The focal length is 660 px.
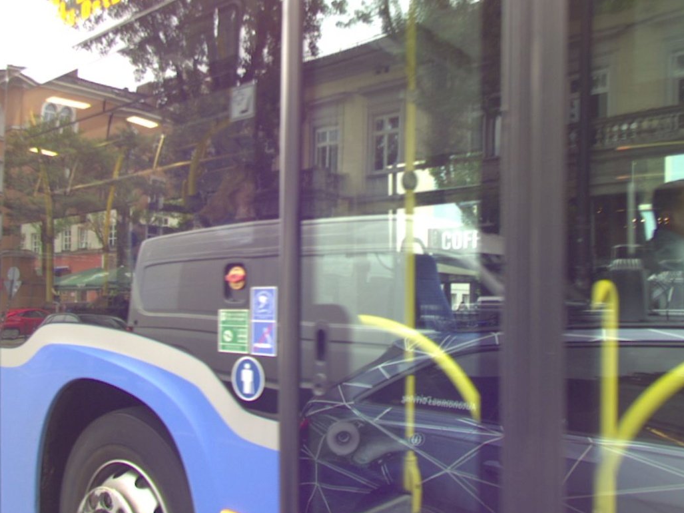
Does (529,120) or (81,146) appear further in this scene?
(81,146)

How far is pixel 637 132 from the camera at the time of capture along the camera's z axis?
355 centimetres

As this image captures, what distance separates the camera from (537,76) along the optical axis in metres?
1.58

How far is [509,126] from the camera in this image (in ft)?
5.27

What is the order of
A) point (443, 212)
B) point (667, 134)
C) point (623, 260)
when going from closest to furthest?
point (443, 212), point (623, 260), point (667, 134)

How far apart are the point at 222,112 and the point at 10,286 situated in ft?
20.1

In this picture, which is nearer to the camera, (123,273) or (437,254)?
(437,254)

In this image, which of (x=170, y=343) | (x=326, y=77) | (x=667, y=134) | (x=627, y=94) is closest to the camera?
(x=326, y=77)

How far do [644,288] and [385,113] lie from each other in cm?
180

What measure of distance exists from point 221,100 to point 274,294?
592mm

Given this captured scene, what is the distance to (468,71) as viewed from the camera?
1538mm

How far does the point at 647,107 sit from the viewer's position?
3.29 metres

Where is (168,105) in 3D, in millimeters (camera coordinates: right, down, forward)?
(-547, -458, 2067)

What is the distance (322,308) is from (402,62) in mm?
675

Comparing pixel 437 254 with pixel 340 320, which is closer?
pixel 437 254

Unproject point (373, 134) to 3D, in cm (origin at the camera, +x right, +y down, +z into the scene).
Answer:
(8, -31, 178)

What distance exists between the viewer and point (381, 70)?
62.5 inches

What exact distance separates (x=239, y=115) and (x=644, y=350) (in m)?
2.11

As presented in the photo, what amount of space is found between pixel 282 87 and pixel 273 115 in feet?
1.57

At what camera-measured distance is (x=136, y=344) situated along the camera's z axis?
5444 mm

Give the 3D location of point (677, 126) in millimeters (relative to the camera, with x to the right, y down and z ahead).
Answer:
(1704, -637, 3599)

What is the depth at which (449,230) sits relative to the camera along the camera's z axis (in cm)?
155

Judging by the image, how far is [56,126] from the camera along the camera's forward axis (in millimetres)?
2600
